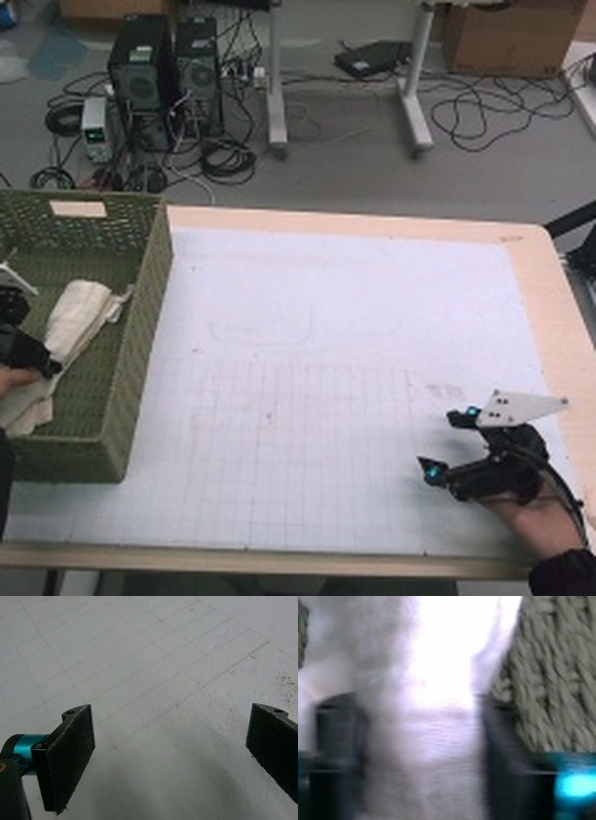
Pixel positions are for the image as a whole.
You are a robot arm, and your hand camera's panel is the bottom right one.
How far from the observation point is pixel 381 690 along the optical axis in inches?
3.55

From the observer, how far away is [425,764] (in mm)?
90

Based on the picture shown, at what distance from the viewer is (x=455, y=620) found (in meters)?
0.09

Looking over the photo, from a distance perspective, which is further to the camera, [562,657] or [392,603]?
[562,657]

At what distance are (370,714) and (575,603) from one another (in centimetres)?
7.4

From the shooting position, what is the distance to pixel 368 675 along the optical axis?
9.2 centimetres

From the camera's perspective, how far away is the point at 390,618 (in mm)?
90

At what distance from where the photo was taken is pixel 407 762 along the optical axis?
9.0 cm

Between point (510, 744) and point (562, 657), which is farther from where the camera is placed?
point (562, 657)

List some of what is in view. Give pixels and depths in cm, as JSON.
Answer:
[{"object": "white cloth", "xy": [414, 614], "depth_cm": 8.9}]

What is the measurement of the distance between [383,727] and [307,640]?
43 mm

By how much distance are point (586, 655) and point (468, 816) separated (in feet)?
0.22

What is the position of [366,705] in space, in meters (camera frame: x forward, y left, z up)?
(0.091, 0.016, 0.000)

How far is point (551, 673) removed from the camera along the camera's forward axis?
0.14m

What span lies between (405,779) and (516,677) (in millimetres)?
56

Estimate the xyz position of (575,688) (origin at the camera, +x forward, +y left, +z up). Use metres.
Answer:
(0.139, -0.035, 0.005)

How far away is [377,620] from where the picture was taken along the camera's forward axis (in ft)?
0.30

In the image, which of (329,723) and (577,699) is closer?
(329,723)
